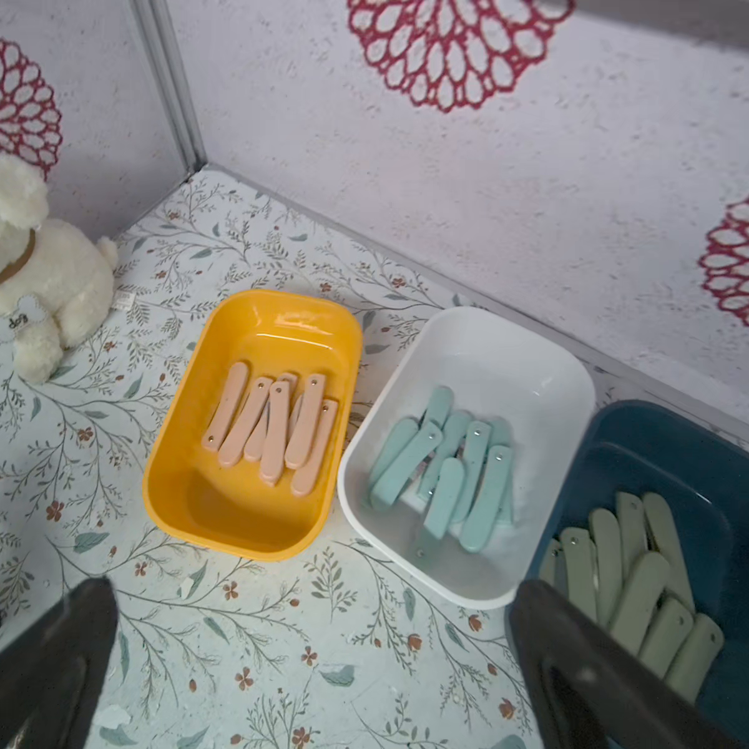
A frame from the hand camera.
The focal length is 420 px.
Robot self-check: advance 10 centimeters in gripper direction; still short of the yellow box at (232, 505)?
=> Yep.
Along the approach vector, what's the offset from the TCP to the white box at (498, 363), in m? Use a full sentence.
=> In the pointing direction, the distance still to close between the jaws and the white box at (498, 363) is 0.351 meters.
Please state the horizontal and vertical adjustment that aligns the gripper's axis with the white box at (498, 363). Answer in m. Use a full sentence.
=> In the gripper's frame, pointing the fingers straight at the white box at (498, 363) calls for a shift of 0.198 meters to the right and 0.114 meters down.
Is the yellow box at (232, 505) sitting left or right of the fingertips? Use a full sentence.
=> Horizontally, the yellow box at (232, 505) is offset from the gripper to the left.
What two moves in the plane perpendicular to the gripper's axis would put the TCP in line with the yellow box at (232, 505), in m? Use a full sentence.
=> To line the gripper up with the yellow box at (232, 505) in its own frame, it should move 0.083 meters to the left and 0.210 meters down.
